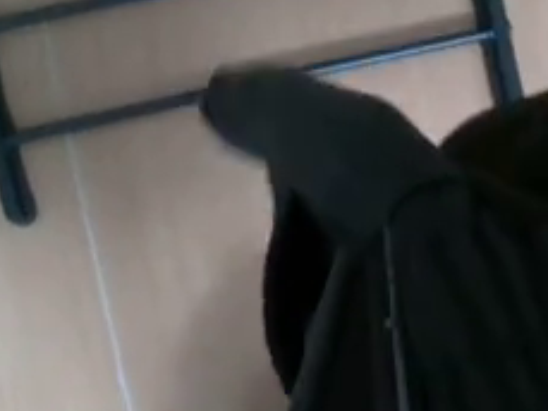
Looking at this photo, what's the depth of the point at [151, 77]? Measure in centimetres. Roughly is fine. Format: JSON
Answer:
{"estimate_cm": 122}
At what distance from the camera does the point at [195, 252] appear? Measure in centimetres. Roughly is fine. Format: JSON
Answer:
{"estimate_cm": 121}
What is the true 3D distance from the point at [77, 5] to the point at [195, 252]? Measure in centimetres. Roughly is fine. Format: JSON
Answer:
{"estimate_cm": 40}
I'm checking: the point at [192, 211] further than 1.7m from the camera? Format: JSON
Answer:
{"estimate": false}
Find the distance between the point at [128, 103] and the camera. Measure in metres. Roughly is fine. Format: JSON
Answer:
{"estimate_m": 1.22}
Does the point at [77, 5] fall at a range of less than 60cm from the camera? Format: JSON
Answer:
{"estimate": false}
